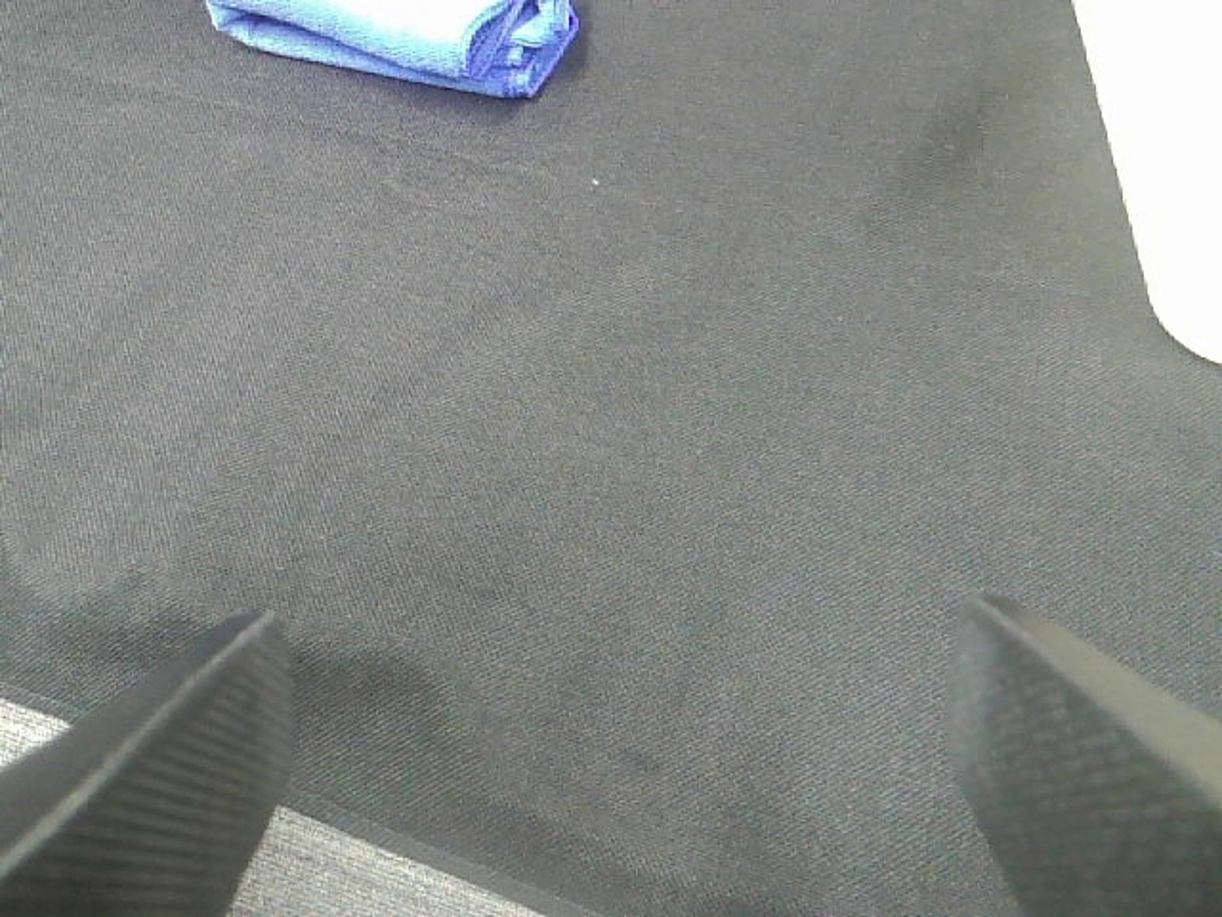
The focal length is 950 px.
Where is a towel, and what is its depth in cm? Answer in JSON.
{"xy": [398, 31], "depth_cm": 45.8}
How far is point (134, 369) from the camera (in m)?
0.411
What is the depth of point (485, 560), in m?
0.366
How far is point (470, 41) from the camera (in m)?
0.455
